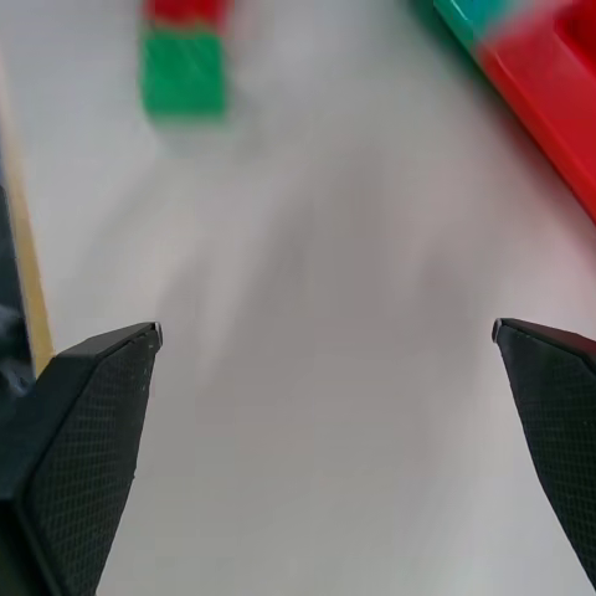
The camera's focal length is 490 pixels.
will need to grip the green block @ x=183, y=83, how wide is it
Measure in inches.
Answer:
About 1.2 in across.
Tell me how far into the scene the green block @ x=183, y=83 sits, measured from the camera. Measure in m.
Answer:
It's about 0.180 m away.
